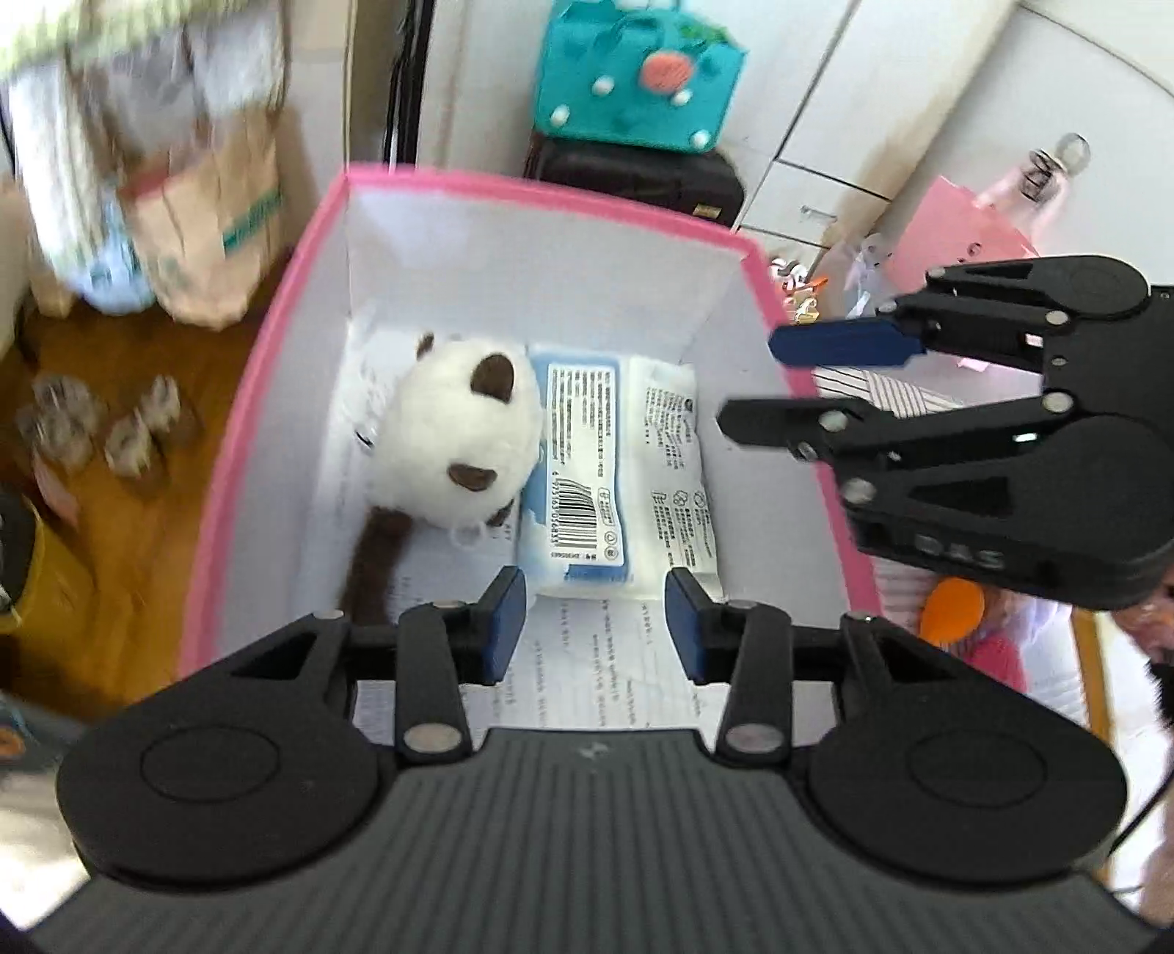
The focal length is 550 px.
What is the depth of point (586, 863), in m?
0.04
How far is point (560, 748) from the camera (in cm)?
5.8
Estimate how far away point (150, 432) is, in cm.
80.8
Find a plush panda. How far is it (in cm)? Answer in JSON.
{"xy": [462, 422], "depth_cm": 20.3}
